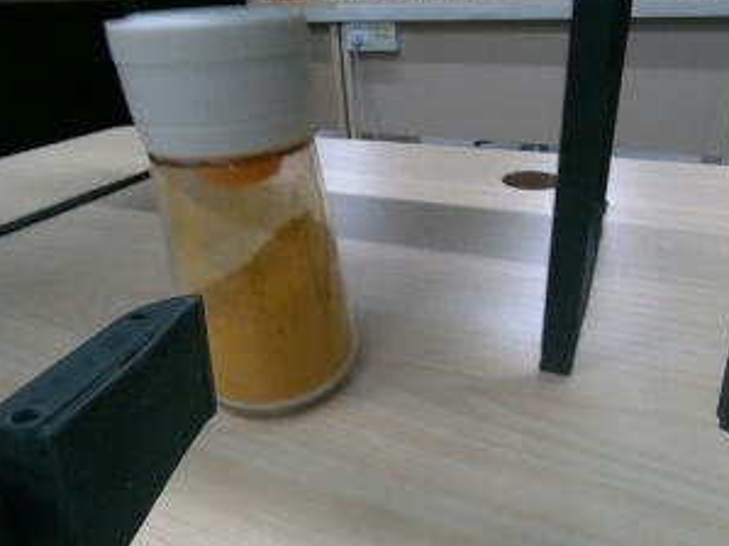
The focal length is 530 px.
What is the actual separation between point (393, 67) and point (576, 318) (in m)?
1.164

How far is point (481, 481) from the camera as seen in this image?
10.8cm

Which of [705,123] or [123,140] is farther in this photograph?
[705,123]

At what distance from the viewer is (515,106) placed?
1109 mm

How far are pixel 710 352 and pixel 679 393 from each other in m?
0.024

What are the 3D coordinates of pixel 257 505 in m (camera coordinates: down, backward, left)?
(0.046, -0.108, 0.021)

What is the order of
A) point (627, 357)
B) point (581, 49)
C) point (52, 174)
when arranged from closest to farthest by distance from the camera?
point (581, 49) → point (627, 357) → point (52, 174)

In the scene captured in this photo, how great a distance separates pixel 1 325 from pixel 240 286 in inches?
4.42

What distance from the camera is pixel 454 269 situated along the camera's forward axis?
19.2 centimetres

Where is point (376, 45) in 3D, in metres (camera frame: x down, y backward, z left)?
(-0.505, -1.177, -0.030)

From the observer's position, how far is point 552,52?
3.399 feet

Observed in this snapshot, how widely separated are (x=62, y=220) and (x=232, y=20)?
21.0cm

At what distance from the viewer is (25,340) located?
0.557 feet

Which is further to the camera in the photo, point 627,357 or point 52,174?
point 52,174

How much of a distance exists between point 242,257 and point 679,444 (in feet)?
0.337

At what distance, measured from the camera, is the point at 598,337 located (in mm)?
149

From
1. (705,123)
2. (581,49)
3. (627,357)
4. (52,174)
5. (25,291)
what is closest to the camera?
(581,49)

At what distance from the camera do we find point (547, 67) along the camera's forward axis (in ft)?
3.449

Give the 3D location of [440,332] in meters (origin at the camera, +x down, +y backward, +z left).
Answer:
(0.018, -0.157, -0.023)

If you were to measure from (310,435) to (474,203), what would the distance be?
158mm

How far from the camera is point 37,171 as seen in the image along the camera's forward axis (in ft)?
1.123

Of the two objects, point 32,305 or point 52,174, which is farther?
point 52,174

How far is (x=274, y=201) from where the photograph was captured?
0.352 ft
